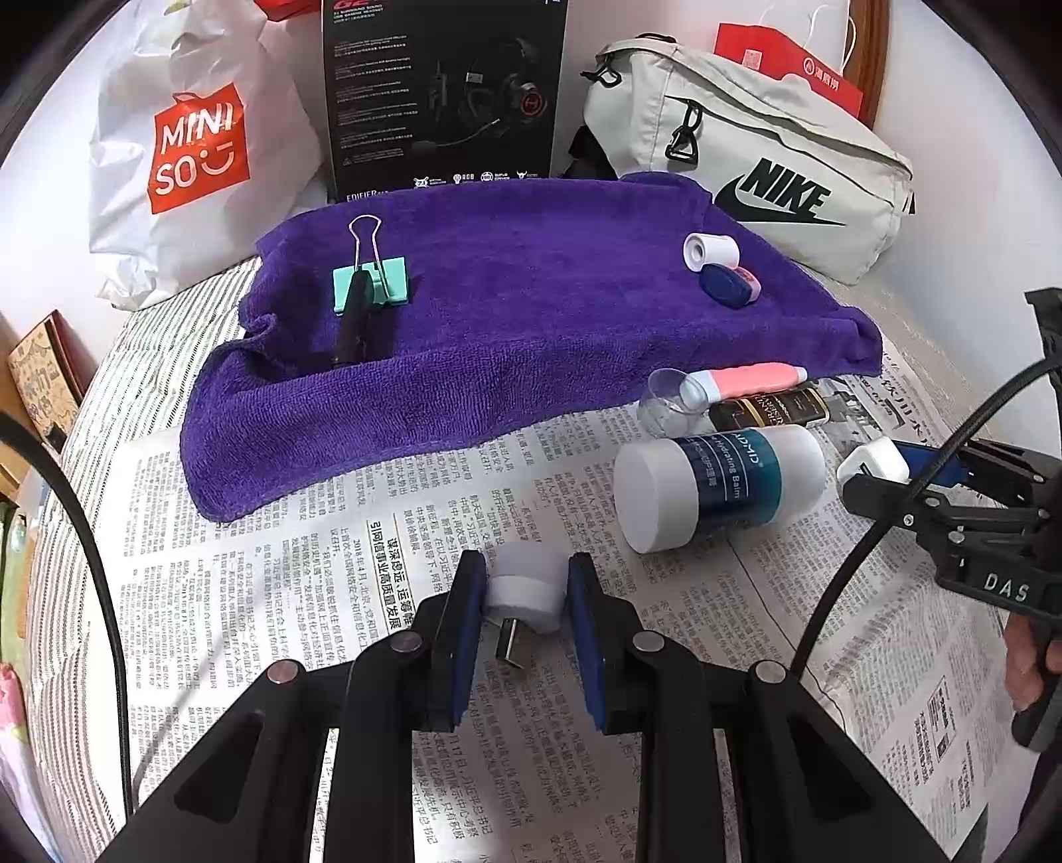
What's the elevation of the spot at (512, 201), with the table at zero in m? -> About 0.032 m
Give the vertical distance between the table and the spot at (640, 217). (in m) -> About 0.022 m
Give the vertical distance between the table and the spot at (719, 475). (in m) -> About 0.033 m
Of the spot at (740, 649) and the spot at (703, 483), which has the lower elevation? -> The spot at (740, 649)
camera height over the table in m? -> About 0.123 m
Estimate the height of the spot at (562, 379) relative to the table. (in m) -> About 0.024 m
